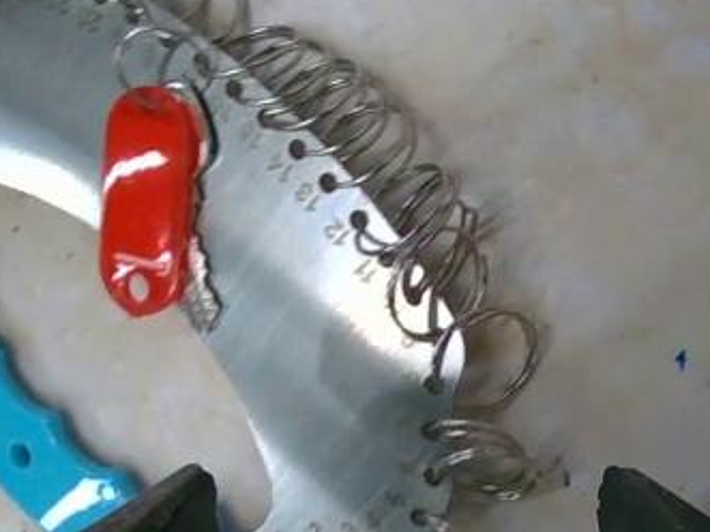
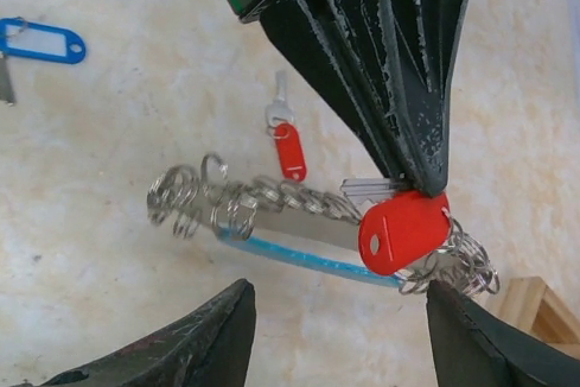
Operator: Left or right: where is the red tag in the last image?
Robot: right
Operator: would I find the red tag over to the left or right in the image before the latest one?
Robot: left
